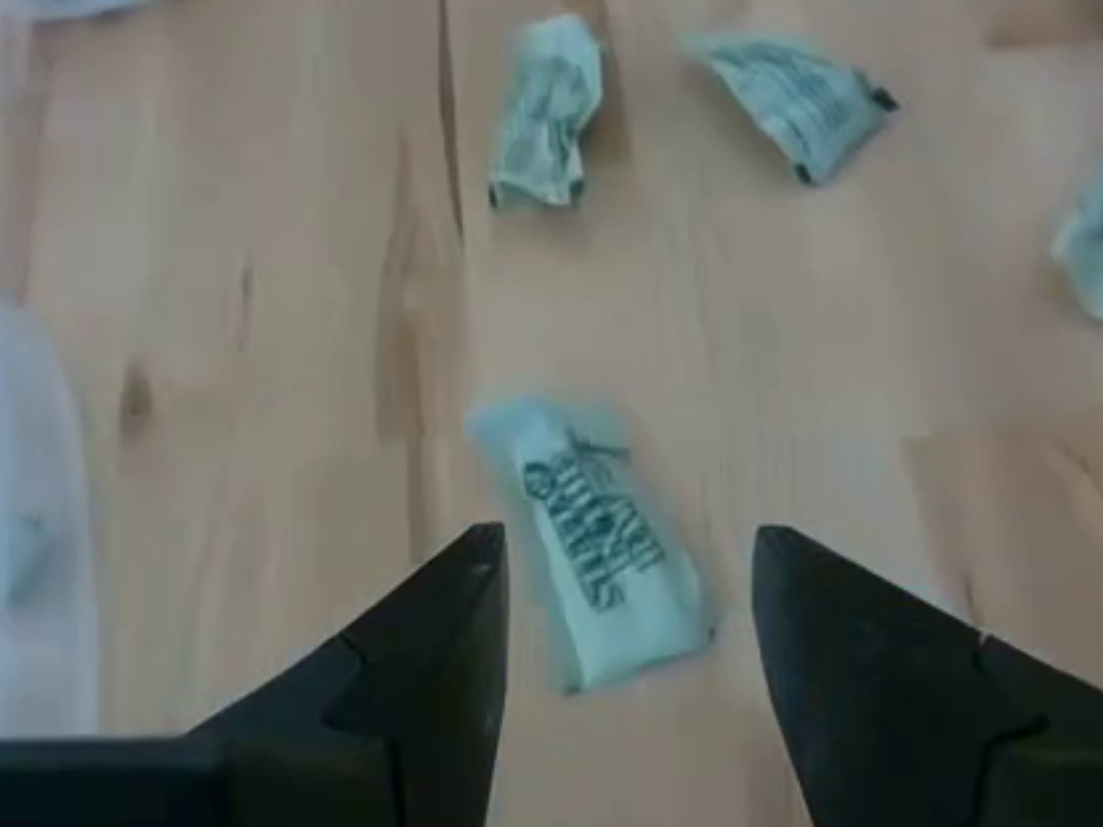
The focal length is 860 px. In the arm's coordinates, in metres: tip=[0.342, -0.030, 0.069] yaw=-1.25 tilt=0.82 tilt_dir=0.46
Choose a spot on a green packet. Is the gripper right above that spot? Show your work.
Green packet: pixel (615, 575)
Spot straight below the gripper: (656, 656)
Error right in the image ≈ -0.008 m
Error up in the image ≈ 0.015 m
Image right, in the arm's axes = (cos(yaw), sin(yaw)) = (cos(-1.25), sin(-1.25)) = (0.315, -0.949)
Image up, in the arm's axes = (-sin(yaw), cos(yaw)) = (0.949, 0.315)
Move = error right * image right + error up * image up = -0.008 * (0.315, -0.949) + 0.015 * (0.949, 0.315) = (0.012, 0.012) m
New position = tip + move = (0.342, -0.030) + (0.012, 0.012) = (0.354, -0.018) m
Length of the move = sqrt(0.012^2 + 0.012^2) = 0.017 m
Lined up (within 0.02 m)? 0.017 < 0.02, so yes
